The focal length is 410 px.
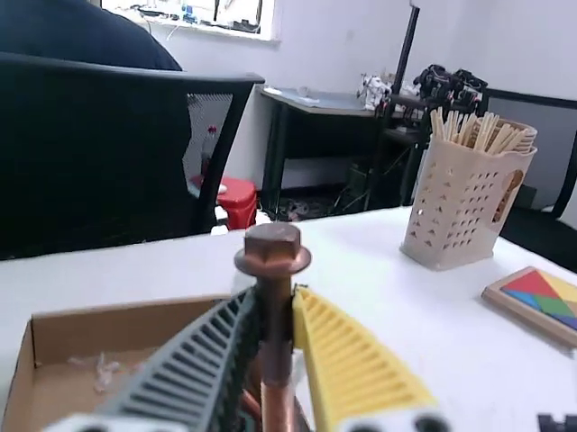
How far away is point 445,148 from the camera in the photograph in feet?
1.546

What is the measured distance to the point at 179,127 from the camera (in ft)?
2.179

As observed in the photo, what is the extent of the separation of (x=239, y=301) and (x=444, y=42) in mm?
2708

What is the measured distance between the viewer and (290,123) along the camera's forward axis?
2100mm

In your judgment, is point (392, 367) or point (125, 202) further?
point (125, 202)

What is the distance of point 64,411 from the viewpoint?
0.899 feet

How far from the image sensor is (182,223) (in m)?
0.771

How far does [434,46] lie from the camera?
241.6 centimetres

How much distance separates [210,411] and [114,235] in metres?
0.710

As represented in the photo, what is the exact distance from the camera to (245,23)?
6.748ft

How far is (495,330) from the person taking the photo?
1.391 feet

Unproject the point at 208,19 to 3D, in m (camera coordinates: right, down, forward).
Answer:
(-0.388, -0.958, 1.980)

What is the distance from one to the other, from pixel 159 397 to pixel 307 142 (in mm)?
2155

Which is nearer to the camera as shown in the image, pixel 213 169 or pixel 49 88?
pixel 49 88

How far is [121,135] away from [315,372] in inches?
24.28

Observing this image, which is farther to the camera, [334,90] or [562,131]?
[334,90]

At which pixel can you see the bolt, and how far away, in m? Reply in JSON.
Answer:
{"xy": [275, 346], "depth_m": 0.126}

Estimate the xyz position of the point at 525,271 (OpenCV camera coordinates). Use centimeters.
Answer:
(30.2, 7.0, 52.2)
